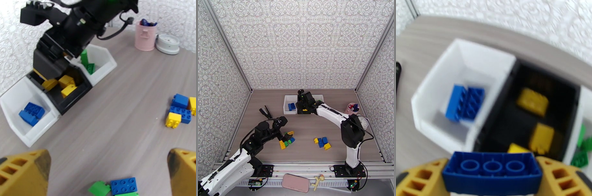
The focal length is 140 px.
L/R offset to the black bin at x=72, y=101 from the tips? Measure in inches. Round it. Leave out the unit. Use signs: + is right. -3
Please estimate how far the black bin at x=72, y=101 lies ahead of the gripper tips along its pointing axis. Measure in inches. Round it. Leave out the unit. 9
